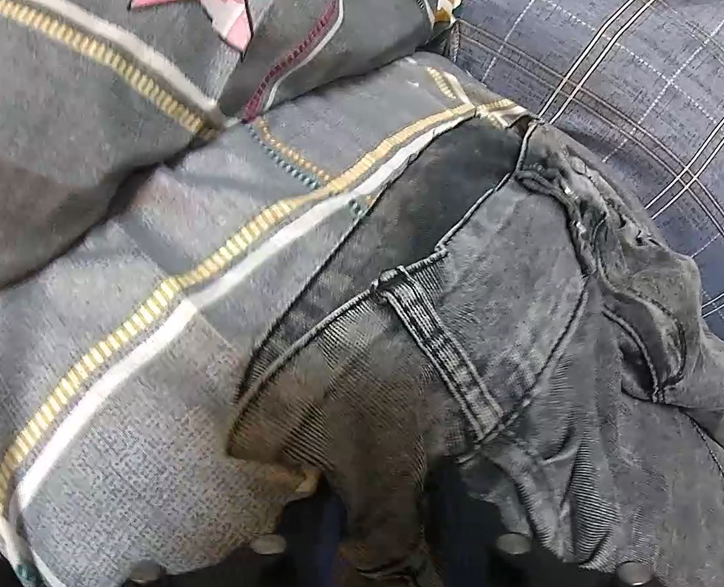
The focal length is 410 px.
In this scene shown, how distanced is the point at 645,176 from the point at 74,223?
47.1 centimetres

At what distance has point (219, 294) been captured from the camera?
13.9cm

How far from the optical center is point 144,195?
14.5 centimetres

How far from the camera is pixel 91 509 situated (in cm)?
9.1

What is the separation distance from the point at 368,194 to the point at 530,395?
0.396 feet

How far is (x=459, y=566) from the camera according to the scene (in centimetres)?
6.7

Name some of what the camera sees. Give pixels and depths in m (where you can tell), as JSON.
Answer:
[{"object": "grey patterned bedspread", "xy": [108, 333], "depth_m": 0.119}, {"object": "blue plaid pillow", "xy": [720, 107]}]

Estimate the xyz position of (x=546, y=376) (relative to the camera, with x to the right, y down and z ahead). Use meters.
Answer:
(0.067, 0.028, 0.134)

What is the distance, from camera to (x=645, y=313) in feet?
0.583

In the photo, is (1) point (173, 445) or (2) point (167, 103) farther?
(2) point (167, 103)

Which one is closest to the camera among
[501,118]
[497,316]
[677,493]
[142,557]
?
[142,557]

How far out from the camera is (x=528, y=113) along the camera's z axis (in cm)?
32.3

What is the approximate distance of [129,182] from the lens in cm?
14.4

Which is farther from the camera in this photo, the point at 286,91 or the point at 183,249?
the point at 286,91

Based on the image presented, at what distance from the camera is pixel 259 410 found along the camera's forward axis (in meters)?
0.114

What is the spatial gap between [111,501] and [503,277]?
0.506 ft

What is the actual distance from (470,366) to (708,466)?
236 millimetres

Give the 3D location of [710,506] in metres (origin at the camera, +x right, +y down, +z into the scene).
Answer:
(0.230, 0.129, 0.166)
